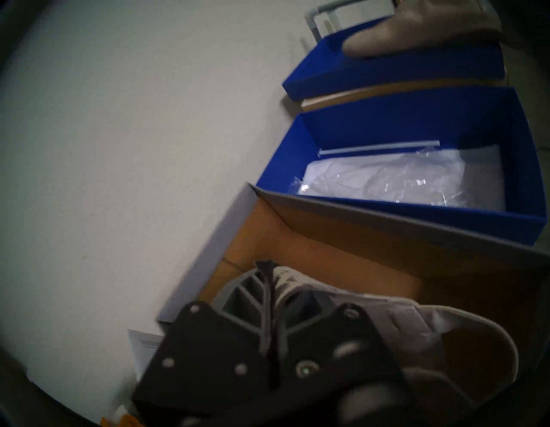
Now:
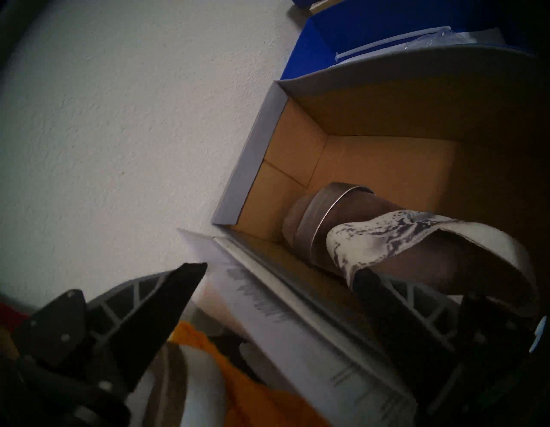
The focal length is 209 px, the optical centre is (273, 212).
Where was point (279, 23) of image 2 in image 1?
[271, 112]
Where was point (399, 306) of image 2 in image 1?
on the gripper
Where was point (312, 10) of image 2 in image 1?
[303, 108]
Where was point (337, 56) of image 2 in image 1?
[320, 152]
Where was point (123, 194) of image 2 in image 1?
[78, 279]
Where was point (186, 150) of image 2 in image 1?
[150, 239]
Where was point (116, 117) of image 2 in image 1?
[81, 202]
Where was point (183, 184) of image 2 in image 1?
[141, 272]
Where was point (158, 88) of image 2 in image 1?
[131, 174]
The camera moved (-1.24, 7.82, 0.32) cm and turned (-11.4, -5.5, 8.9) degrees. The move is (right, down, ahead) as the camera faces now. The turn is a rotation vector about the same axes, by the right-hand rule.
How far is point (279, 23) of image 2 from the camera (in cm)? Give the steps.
Match in image 1: (271, 112)
Lens distortion: too large to triangulate
Depth by eye ~ 30.3 cm
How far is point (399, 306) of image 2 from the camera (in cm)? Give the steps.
Match in image 1: it moves with the camera, so can't triangulate
Depth by eye ~ 6.9 cm
